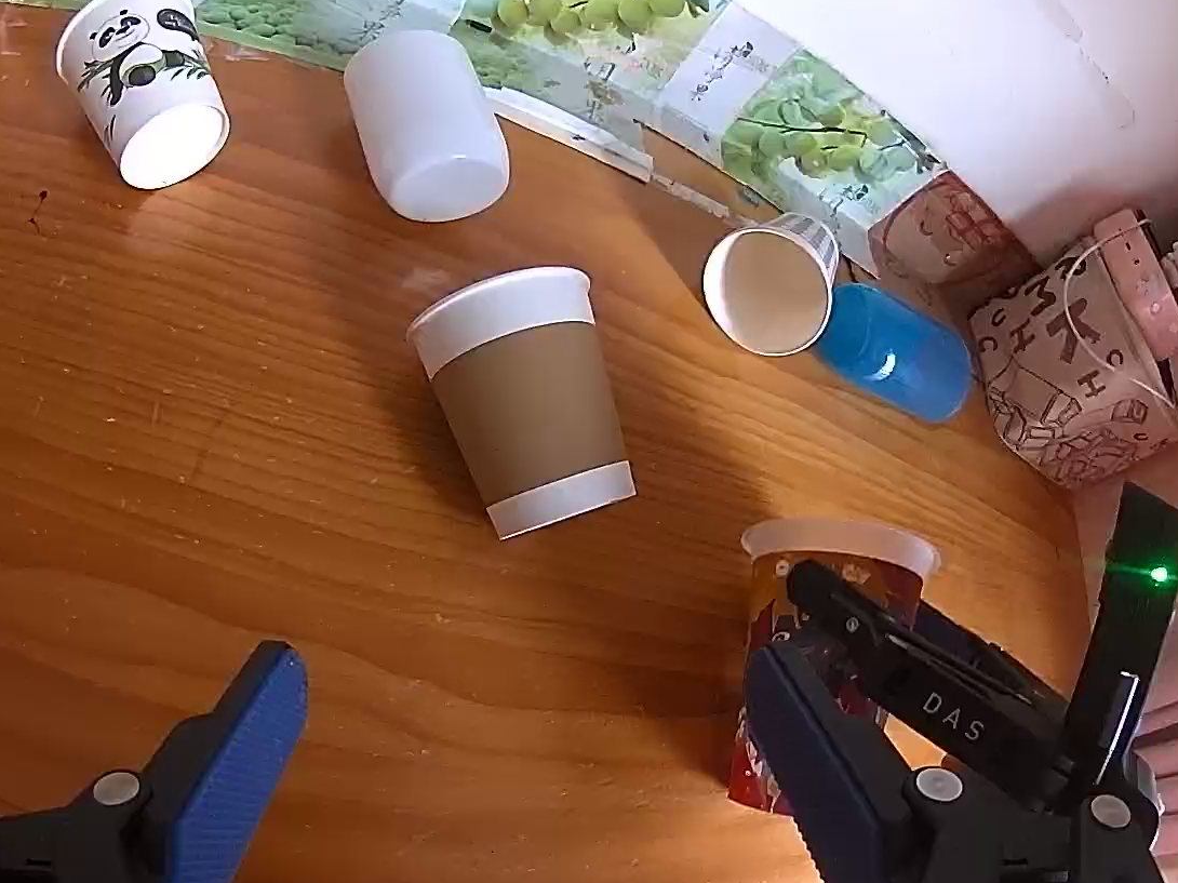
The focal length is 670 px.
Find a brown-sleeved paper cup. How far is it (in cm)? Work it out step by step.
Pixel: (508, 353)
Endpoints: (488, 278), (570, 516)
Size in pixels = sqrt((570 - 488)^2 + (516 - 278)^2) = 252 px
Actual size: about 8.4 cm
Depth = focal length * actual size / size in pixels = 670 * 8.4 / 252 = 22.3 cm
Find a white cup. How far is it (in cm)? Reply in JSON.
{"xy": [130, 56], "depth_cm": 20.1}
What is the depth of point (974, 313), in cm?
52.2
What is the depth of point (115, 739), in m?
0.176
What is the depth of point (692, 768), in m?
0.254
